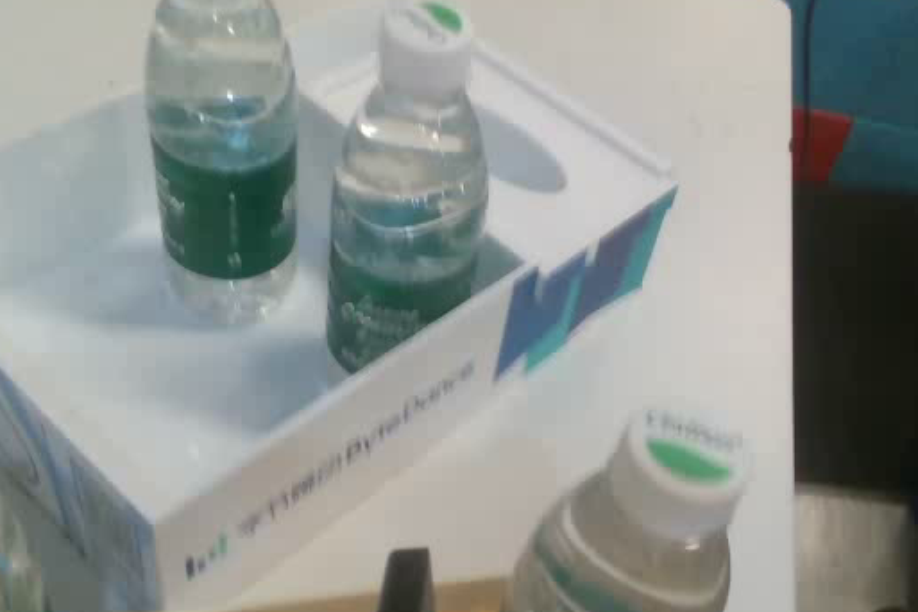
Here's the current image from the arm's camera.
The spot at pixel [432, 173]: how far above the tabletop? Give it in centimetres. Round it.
Roughly 14 cm.

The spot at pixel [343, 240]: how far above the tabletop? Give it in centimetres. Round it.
Roughly 11 cm.

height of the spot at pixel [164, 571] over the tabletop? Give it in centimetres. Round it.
Roughly 5 cm.

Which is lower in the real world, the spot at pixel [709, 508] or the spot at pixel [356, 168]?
The spot at pixel [356, 168].

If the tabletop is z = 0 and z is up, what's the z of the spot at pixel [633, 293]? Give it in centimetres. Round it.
Roughly 0 cm.

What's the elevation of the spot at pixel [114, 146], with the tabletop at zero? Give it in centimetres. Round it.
Roughly 6 cm.

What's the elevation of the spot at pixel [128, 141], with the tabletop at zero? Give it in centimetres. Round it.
Roughly 6 cm.

